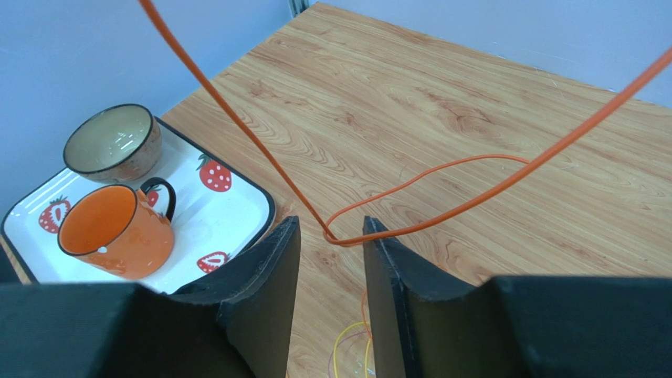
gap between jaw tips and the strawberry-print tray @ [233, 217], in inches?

roughly 12.6 in

